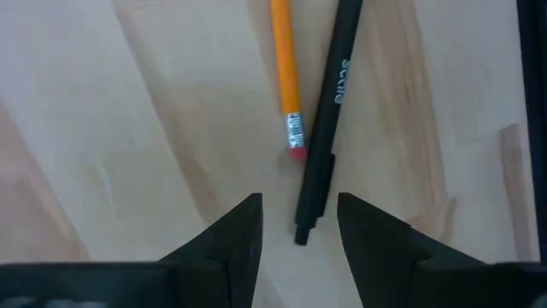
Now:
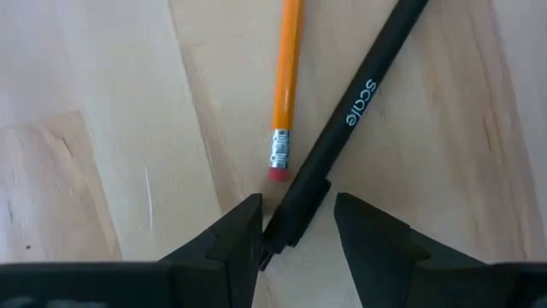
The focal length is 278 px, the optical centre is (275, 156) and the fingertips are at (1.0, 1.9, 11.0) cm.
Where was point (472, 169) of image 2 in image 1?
[396, 121]
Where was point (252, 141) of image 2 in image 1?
[212, 111]
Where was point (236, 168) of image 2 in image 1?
[197, 137]
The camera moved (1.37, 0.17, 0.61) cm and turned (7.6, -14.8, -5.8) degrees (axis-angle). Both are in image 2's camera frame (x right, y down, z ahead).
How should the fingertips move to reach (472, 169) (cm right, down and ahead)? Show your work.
Same point in image 1: (396, 121)
Lens distortion: small
Corrected for the turn = (396, 121) rotated by (-7.6, 14.8, 5.8) degrees = (495, 174)
Shift in x = 495 - 472 = 23 px
Pixels from centre = 495 - 275 = 220 px
Depth = (focal length · move right - pixels from centre · move ahead) / shift = (278 · 1.37 - 220 · 0.61) / 23 = (380.86 - 134.2) / 23 = 246.66 / 23 = 10.7 cm
Right of the camera = (x - centre x) · depth / focal length = (472 - 275) · 10.7 / 278 = 7.6 cm
Down from the camera = (y - centre y) · depth / focal length = (169 - 156) · 10.7 / 278 = 0.5 cm
From the fingertips = (right, down, depth) - fingertips = (7.6, 0.5, 10.7) - (1.0, 1.9, 11.0) = (6.6, -1.4, -0.3) cm
Is that point where the fingertips would close? no
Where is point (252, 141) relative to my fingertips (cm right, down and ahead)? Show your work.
Same point in image 1: (212, 111)
Lens distortion: small
Corrected for the turn = (212, 111) rotated by (-7.6, 14.8, 5.8) degrees = (288, 147)
Shift in x = 288 - 252 = 36 px
Pixels from centre = 288 - 275 = 13 px
Depth = (focal length · move right - pixels from centre · move ahead) / shift = (278 · 1.37 - 13 · 0.61) / 36 = (380.86 - 7.93) / 36 = 372.93 / 36 = 10.4 cm
Right of the camera = (x - centre x) · depth / focal length = (252 - 275) · 10.4 / 278 = -0.9 cm
Down from the camera = (y - centre y) · depth / focal length = (141 - 156) · 10.4 / 278 = -0.6 cm
From the fingertips = (right, down, depth) - fingertips = (-0.9, -0.6, 10.4) - (1.0, 1.9, 11.0) = (-1.9, -2.5, -0.6) cm
Is that point where the fingertips would close? no
